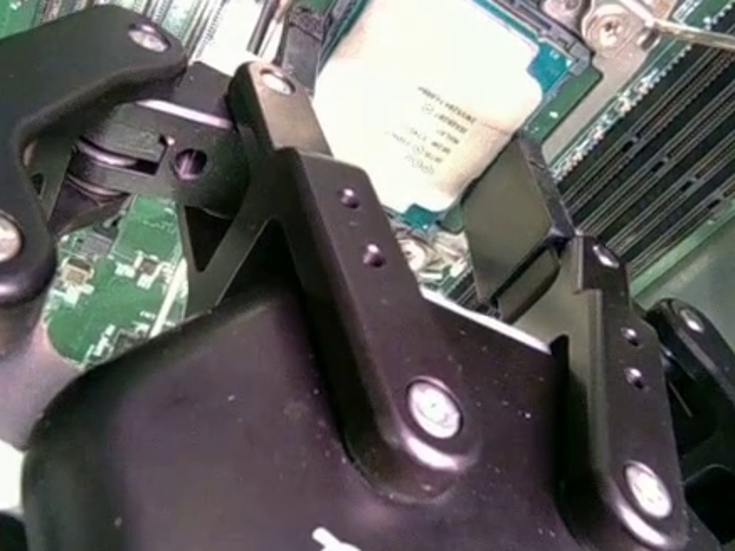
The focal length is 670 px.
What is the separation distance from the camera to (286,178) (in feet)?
0.265

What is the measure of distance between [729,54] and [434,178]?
0.066 meters

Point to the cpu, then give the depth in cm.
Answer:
(429, 94), 14.4 cm

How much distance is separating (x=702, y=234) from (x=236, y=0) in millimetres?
130

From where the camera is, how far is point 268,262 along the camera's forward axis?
0.086 metres

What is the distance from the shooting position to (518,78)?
0.143m

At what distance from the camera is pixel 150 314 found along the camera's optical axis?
19.4 centimetres

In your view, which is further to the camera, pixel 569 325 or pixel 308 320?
pixel 569 325

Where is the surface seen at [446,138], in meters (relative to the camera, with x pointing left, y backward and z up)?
(-0.017, -0.150, 0.030)

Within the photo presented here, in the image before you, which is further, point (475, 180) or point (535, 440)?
point (475, 180)

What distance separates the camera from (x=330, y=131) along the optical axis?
148 mm

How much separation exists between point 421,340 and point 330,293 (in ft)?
0.034

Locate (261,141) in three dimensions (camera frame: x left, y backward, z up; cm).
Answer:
(1.4, -8.9, 1.8)

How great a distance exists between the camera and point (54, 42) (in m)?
0.082

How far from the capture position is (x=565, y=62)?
14.3cm

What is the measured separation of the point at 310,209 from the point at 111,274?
0.413ft

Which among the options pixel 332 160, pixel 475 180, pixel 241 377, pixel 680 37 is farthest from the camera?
pixel 475 180

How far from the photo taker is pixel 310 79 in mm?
113
